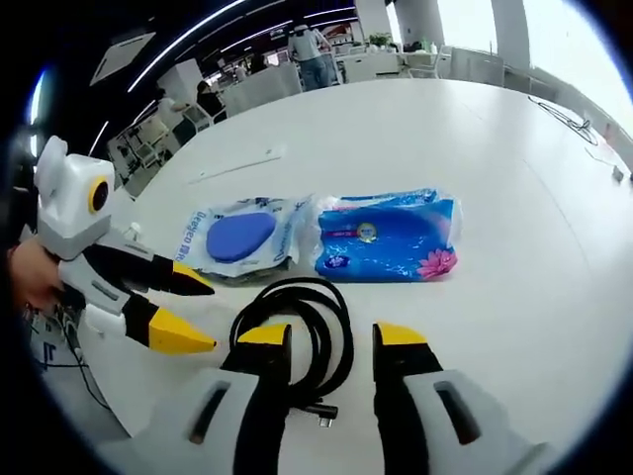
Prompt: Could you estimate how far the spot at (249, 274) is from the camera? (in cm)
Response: 20.3

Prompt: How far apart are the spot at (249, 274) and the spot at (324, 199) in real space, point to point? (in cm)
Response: 11.8

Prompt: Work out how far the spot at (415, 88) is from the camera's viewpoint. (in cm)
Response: 54.2

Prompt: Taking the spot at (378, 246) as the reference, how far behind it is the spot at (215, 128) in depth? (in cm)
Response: 64.2

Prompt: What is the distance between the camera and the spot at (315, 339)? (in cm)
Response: 15.0

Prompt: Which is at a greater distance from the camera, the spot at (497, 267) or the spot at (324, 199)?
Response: spot at (324, 199)

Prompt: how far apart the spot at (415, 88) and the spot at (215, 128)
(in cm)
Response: 90.0

